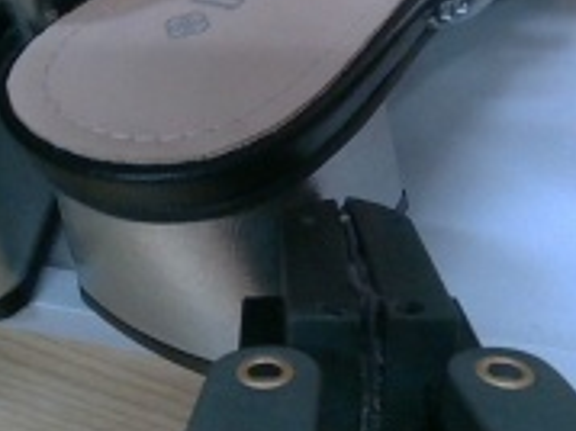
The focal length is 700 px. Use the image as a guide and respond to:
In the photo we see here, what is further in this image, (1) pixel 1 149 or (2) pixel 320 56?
(1) pixel 1 149

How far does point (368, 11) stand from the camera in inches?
4.19

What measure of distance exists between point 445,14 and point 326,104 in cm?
3.7

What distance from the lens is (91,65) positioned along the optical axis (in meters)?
0.100

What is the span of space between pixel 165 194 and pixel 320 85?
26 millimetres

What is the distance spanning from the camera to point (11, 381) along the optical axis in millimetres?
142

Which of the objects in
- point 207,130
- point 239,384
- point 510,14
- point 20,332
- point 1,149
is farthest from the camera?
point 510,14

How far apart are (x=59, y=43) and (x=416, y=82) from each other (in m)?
0.093

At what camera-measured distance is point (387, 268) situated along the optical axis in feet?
0.273

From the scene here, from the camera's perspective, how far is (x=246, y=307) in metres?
0.085

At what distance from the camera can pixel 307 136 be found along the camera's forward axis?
0.092 metres

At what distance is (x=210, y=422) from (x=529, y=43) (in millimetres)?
146

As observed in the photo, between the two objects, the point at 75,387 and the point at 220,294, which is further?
the point at 75,387

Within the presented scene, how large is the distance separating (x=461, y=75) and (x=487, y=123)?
0.017 meters

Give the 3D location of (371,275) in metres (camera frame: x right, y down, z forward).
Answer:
(0.010, 0.007, 0.083)

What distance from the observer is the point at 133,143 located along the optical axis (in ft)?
0.295

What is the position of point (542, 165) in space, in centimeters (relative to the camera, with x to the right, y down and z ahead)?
(5.5, -1.1, 15.1)

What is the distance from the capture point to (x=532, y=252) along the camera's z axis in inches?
5.42

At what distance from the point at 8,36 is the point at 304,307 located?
7.6 cm

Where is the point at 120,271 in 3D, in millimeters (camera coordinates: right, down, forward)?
(-25, 8, 105)

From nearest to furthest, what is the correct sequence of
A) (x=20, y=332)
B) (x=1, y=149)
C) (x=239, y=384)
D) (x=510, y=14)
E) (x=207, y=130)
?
1. (x=239, y=384)
2. (x=207, y=130)
3. (x=1, y=149)
4. (x=20, y=332)
5. (x=510, y=14)

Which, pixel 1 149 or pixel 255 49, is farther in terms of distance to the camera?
pixel 1 149

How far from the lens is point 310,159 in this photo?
0.092m
